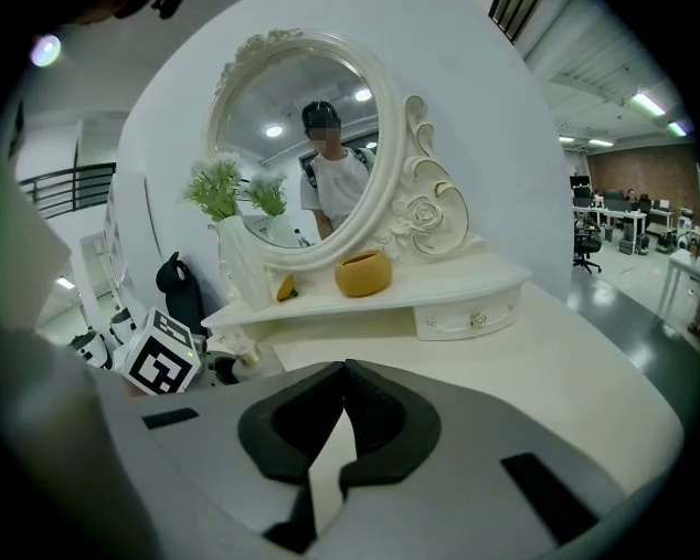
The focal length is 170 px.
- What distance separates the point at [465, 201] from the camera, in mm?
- approximately 257 millimeters
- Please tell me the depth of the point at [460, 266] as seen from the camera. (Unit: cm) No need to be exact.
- approximately 26 centimeters
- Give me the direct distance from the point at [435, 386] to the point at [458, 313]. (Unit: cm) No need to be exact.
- approximately 18 centimeters
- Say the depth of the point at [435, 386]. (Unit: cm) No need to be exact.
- approximately 7 centimeters
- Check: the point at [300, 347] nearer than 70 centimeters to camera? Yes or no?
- yes
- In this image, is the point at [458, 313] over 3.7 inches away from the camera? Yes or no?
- yes
